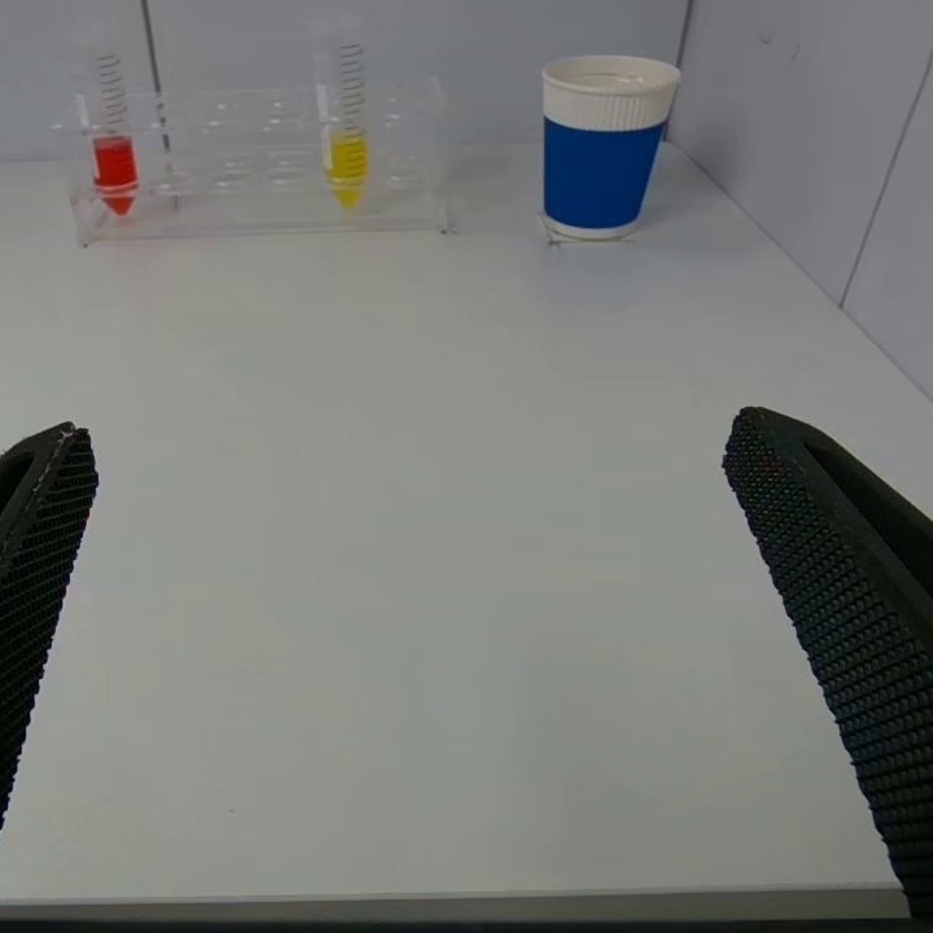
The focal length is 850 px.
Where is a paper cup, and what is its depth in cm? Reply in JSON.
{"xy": [607, 92], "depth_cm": 45.4}
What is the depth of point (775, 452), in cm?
11.0
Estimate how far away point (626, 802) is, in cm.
22.7
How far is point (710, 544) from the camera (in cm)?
30.5
